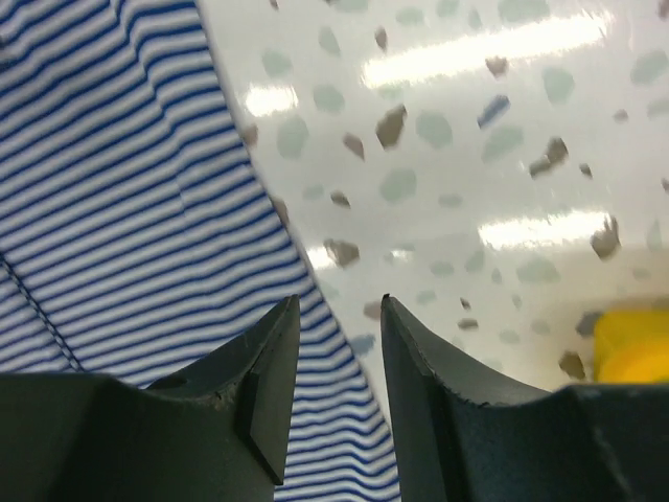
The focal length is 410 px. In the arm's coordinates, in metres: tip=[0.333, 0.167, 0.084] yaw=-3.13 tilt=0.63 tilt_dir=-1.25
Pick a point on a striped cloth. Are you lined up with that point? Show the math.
Striped cloth: pixel (147, 248)
Spot straight below the gripper: (370, 253)
Error right in the picture ≈ -0.134 m
Error up in the picture ≈ -0.003 m
Picture right, in the arm's axes = (cos(yaw), sin(yaw)) = (cos(-3.13), sin(-3.13)) = (-1.000, -0.012)
Picture up, in the arm's axes = (-sin(yaw), cos(yaw)) = (0.012, -1.000)
Move = error right · picture right + error up · picture up = -0.134 · (-1.000, -0.012) + (-0.003) · (0.012, -1.000) = (0.134, 0.005) m
New position = tip + move = (0.333, 0.167) + (0.134, 0.005) = (0.467, 0.172) m
Length of the move = √(0.134² + 0.005²) = 0.134 m
Lined up (within 0.02 m)? 0.134 ≥ 0.02, so no
